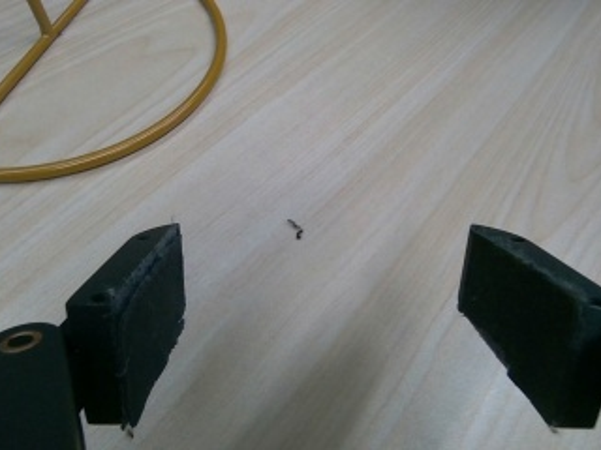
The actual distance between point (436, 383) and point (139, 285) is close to 9 centimeters.
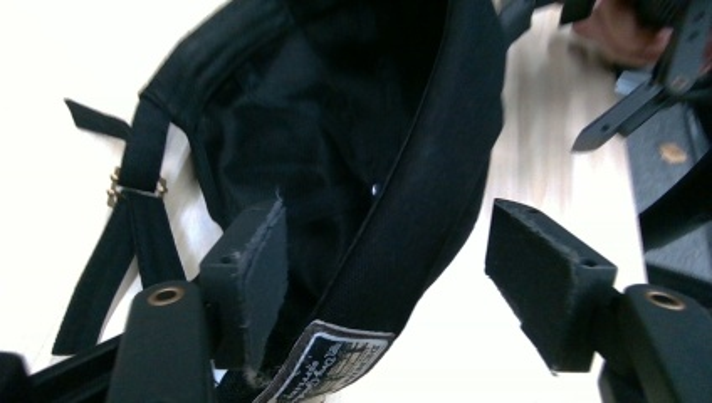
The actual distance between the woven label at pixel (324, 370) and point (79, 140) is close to 21 centimeters.
